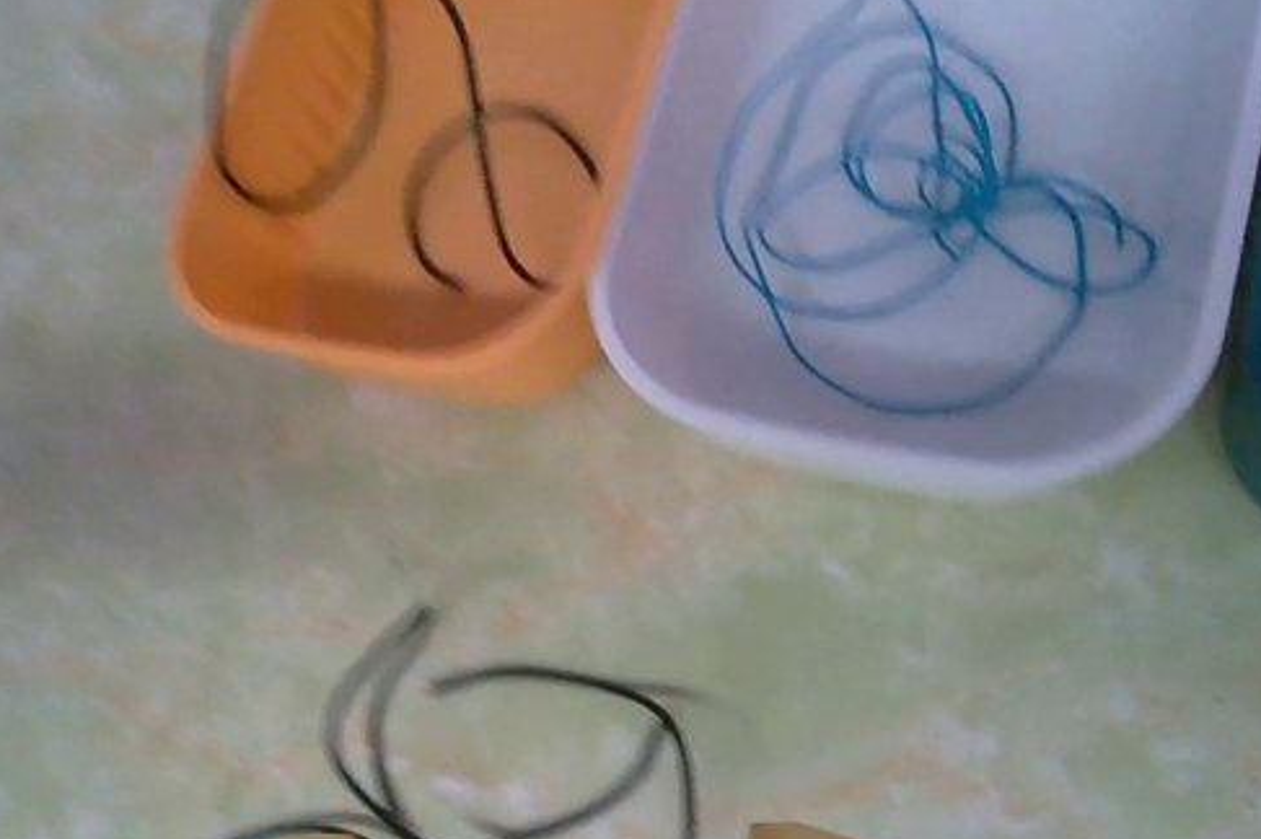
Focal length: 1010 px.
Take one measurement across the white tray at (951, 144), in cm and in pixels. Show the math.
Real size ≈ 16.2 cm
Opposite edges: (661, 90), (1249, 201)
Apparent size = √((1249 - 661)² + (201 - 90)²) = 598 px
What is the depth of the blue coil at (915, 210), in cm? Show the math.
Real size ≈ 10.8 cm
Opposite edges: (781, 335), (1017, 117)
Apparent size = √((1017 - 781)² + (335 - 117)²) = 321 px
Distance = focal length × real size / apparent size = 1010 × 10.8 / 321 = 34.0 cm
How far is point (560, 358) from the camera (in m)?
0.324
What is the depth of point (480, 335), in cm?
37.4
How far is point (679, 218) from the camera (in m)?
0.333
